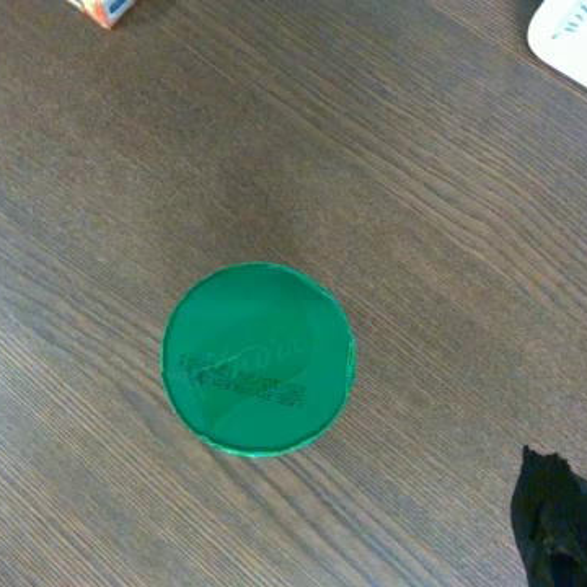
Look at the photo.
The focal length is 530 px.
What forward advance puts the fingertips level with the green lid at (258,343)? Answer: 8.3 cm.
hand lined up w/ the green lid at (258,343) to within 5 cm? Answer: Yes.
